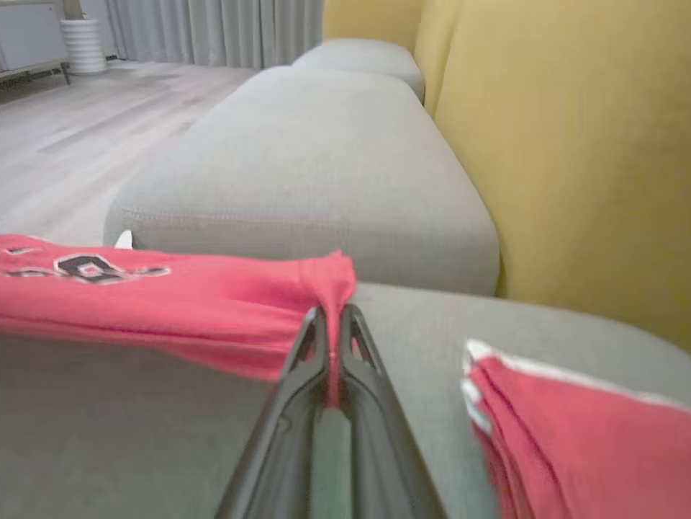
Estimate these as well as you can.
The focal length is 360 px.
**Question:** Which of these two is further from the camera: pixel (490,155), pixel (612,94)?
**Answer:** Pixel (490,155).

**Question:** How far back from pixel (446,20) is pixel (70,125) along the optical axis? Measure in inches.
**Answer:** Approximately 16.0 inches.

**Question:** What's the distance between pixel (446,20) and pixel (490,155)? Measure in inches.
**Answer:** Approximately 36.4 inches.

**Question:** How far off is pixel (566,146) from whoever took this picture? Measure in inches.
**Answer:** Approximately 16.2 inches.

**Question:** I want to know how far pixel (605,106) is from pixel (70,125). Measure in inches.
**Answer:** Approximately 84.7 inches.

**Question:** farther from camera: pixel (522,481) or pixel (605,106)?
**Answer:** Pixel (605,106).

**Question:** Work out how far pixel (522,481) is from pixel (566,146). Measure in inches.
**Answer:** Approximately 15.7 inches.

